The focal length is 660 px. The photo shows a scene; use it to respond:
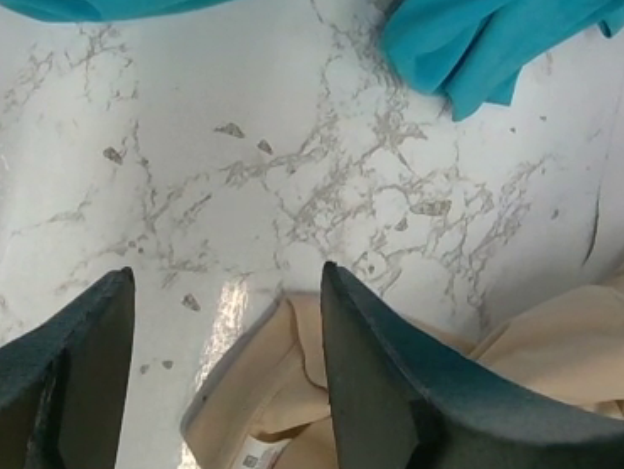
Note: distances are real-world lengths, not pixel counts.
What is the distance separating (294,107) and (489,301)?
6.58 inches

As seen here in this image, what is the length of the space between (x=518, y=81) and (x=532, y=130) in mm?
31

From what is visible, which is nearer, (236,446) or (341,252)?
(236,446)

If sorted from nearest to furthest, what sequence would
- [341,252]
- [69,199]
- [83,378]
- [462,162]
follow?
1. [83,378]
2. [69,199]
3. [341,252]
4. [462,162]

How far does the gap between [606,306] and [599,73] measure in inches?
6.14

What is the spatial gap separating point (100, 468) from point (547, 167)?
364 mm

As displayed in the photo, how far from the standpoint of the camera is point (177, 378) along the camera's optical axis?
0.341m

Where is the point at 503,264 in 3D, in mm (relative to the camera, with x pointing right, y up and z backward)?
(113, -17, -412)

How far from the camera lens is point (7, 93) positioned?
29.7cm

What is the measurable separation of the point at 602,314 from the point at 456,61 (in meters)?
0.149

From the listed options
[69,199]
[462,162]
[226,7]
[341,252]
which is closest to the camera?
[69,199]

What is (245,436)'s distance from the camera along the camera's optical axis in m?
0.326

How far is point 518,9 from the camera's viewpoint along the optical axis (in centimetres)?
35.4

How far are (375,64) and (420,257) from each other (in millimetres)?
112

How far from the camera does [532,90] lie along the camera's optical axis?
41.0cm

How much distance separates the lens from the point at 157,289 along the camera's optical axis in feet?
1.093

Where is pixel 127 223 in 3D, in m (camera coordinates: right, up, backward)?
(-0.093, 0.006, -0.324)

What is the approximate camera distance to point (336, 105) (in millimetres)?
362

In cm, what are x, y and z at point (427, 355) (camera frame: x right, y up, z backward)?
(1.6, -1.7, -10.0)

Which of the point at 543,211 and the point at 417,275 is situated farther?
the point at 543,211

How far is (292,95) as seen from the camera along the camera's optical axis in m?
0.352

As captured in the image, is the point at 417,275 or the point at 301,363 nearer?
the point at 301,363

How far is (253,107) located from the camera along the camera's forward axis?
1.130 feet
